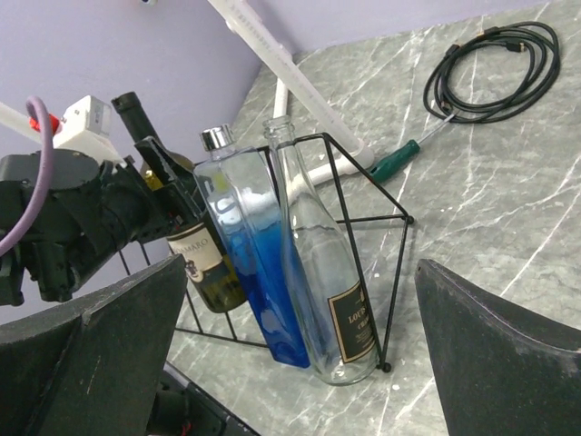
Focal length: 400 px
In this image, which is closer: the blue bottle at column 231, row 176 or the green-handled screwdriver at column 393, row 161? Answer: blue bottle
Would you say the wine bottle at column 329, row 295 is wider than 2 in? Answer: yes
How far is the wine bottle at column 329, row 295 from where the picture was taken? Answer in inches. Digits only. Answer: 16.1
